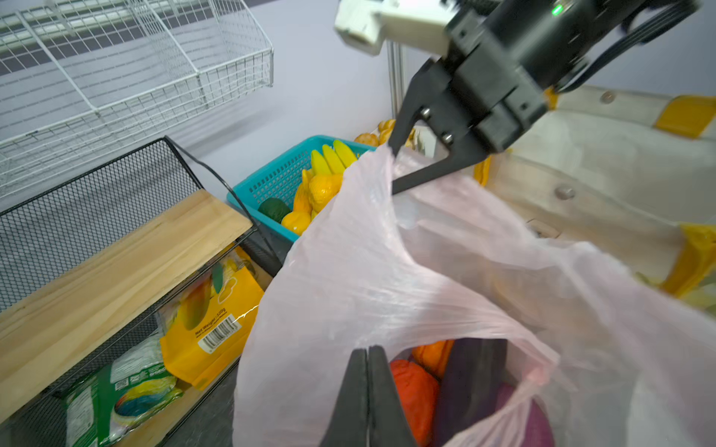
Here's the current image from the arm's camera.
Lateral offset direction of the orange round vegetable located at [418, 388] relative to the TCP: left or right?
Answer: right
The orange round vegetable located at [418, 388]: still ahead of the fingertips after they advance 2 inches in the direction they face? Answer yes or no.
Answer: Yes
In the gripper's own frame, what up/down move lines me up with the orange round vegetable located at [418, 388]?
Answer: Down: 5.7 inches
